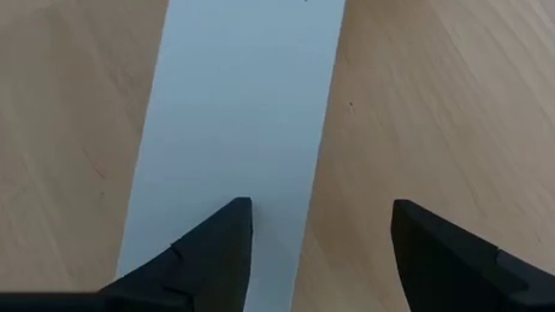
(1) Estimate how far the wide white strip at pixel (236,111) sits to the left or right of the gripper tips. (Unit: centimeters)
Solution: 2.3 centimeters to the left
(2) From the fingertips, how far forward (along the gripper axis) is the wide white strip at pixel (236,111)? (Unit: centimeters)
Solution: roughly 1.4 centimeters
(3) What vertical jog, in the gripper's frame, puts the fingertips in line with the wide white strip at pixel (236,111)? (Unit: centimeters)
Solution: 2.6 centimeters up
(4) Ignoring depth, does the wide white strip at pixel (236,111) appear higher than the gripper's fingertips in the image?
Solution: yes
